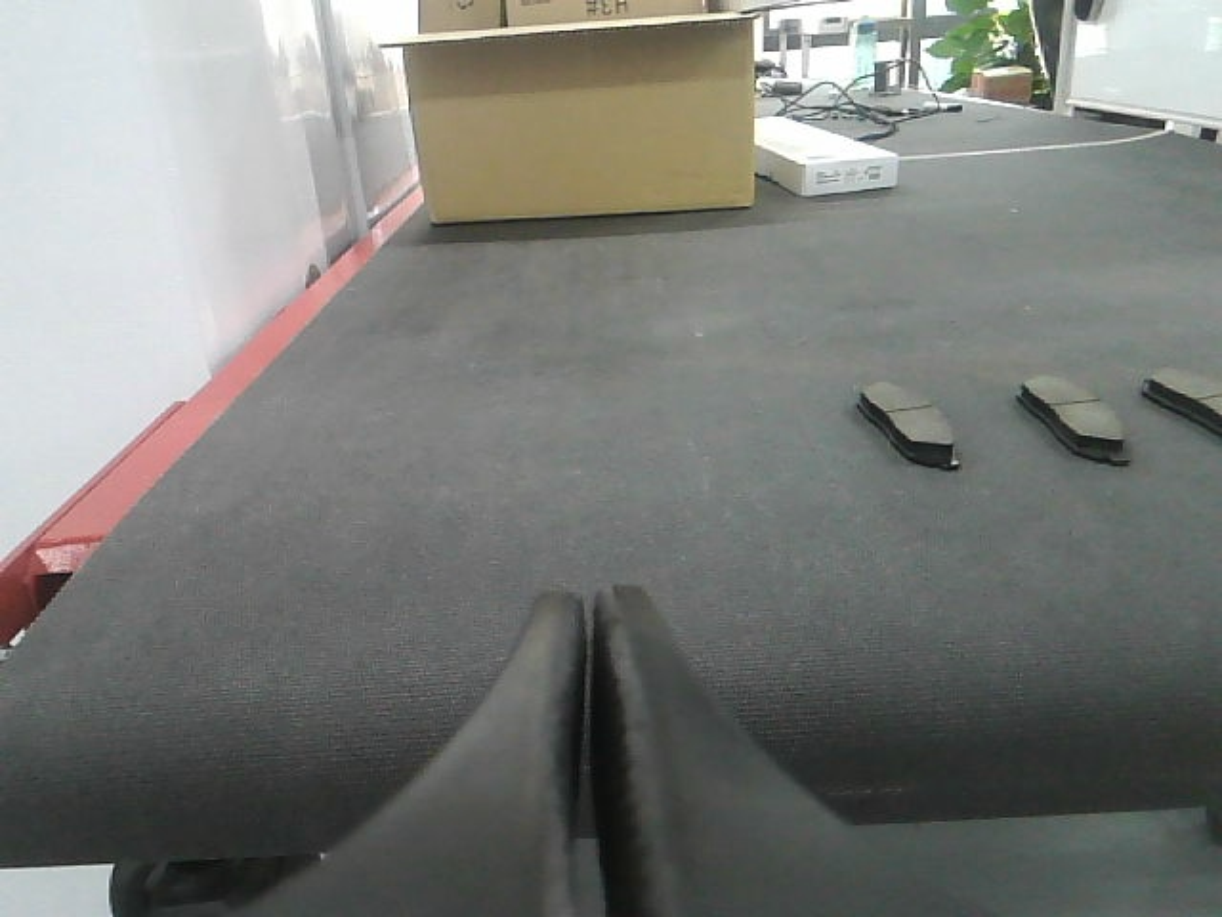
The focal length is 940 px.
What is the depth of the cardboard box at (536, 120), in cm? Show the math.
Physical size: about 44.8 cm
Opposite edges: (415, 127), (753, 109)
Apparent size = sqrt((753 - 415)^2 + (127 - 109)^2) = 338 px
Depth = focal length * physical size / apparent size = 940 * 44.8 / 338 = 124.6 cm
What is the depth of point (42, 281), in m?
0.613
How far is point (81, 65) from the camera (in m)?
0.684
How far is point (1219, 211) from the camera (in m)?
1.095
